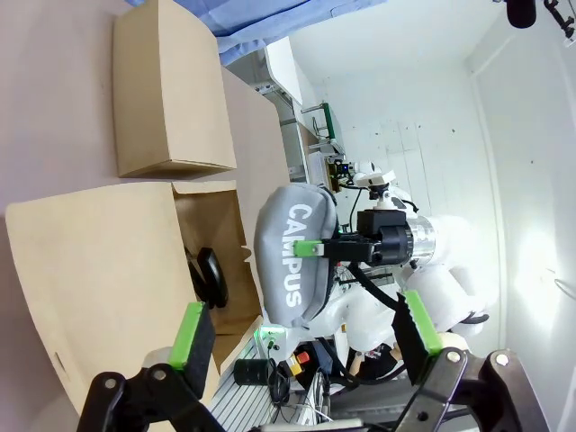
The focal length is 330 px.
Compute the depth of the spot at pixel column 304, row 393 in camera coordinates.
1.18 metres.
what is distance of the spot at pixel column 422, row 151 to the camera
3.32 metres.
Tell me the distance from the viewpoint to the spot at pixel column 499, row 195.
2.99 metres.
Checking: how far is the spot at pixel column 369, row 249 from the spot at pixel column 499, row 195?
3.35 metres.
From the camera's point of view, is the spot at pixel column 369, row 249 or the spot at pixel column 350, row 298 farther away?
The spot at pixel column 350, row 298.
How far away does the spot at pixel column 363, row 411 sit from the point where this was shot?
3.16 metres.
